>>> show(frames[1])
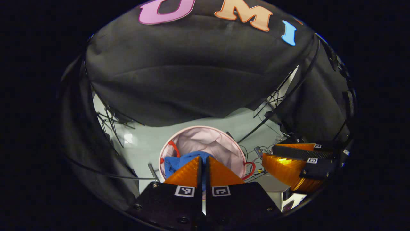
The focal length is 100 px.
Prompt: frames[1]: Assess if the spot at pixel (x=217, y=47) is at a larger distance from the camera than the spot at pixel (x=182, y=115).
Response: no

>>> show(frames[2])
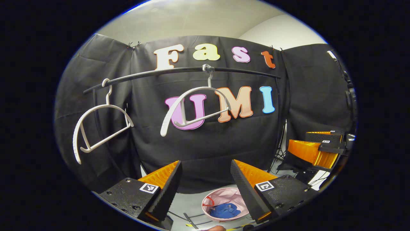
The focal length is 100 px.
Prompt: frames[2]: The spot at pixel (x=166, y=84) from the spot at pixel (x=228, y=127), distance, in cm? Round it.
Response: 45 centimetres

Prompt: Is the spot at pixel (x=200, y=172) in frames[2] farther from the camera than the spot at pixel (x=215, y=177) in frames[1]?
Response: yes

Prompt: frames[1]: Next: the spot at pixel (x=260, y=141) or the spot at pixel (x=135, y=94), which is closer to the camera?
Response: the spot at pixel (x=135, y=94)

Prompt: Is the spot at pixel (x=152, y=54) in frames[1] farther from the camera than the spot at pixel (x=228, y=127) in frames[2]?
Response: no

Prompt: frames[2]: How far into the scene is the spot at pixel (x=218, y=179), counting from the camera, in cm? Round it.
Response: 62 centimetres

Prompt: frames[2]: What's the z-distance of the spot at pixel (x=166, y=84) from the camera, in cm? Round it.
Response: 52 centimetres

